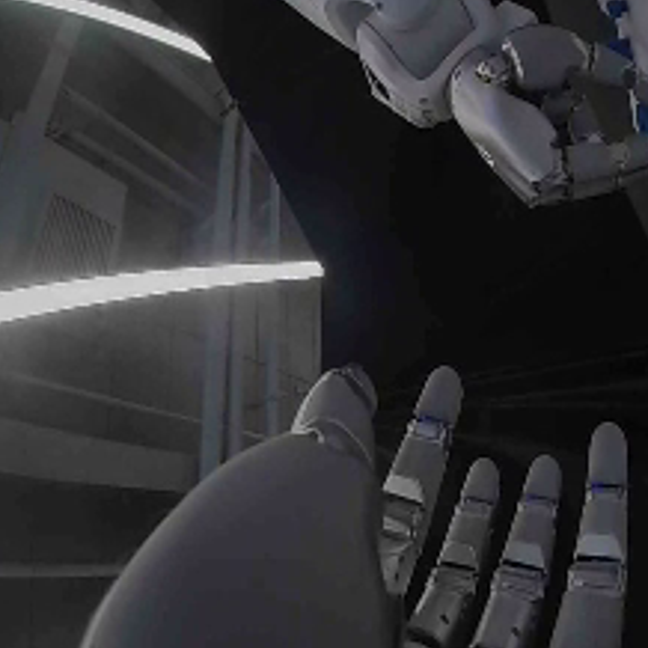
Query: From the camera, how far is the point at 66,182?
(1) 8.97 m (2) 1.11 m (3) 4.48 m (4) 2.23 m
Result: (4)
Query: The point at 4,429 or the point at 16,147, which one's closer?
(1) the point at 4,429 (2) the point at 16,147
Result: (1)
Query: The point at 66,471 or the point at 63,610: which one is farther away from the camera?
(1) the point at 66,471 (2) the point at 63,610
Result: (2)
